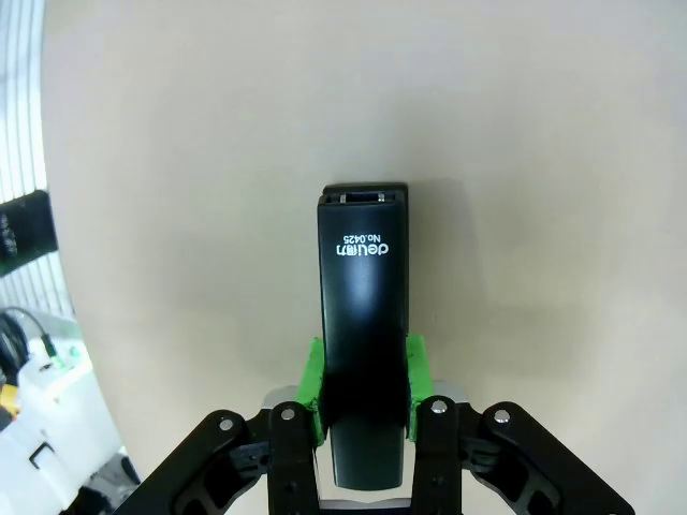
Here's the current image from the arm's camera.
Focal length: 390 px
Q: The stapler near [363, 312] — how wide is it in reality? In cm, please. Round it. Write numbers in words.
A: three centimetres
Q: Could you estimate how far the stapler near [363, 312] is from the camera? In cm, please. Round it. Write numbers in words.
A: twelve centimetres
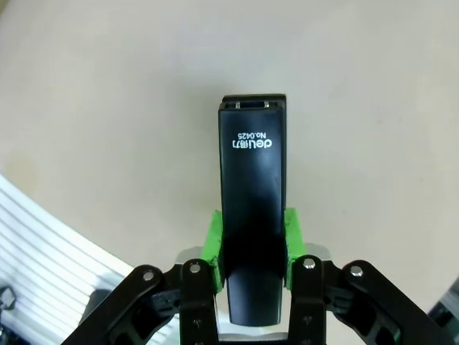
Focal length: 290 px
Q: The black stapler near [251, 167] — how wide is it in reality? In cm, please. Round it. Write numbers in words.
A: three centimetres
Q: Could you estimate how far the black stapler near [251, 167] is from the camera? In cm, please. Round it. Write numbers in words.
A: twelve centimetres
